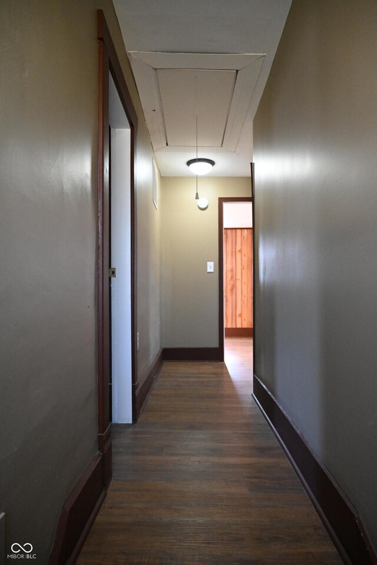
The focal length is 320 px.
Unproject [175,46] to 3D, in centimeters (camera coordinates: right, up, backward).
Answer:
(-8, 144, -196)

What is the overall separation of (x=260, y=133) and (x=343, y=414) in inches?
84.1

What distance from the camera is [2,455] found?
70 centimetres

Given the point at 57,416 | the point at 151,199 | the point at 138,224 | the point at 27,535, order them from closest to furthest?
the point at 27,535 < the point at 57,416 < the point at 138,224 < the point at 151,199

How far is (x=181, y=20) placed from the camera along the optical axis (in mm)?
1763

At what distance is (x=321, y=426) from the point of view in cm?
130

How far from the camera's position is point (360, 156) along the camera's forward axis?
1002 mm

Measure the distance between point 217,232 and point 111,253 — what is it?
227 centimetres

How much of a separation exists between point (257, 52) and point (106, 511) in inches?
102

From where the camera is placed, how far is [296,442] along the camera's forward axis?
157 cm

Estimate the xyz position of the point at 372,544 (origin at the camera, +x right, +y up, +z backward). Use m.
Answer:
(0.53, -0.75, -0.92)

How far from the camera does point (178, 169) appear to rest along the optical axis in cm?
400

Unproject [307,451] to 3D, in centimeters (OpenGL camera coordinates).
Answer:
(53, -75, -142)

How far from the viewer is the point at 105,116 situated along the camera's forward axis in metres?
1.47

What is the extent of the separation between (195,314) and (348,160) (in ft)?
10.6

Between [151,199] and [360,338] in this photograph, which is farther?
[151,199]

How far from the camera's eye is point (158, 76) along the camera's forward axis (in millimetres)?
2236

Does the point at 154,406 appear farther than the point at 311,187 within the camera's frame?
Yes

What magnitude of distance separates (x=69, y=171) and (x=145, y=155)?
6.34 feet

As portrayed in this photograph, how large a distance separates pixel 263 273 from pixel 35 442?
1883mm

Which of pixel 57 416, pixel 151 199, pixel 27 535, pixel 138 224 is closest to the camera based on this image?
pixel 27 535

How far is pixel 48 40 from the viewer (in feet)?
3.01

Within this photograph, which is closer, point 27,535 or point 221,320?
point 27,535
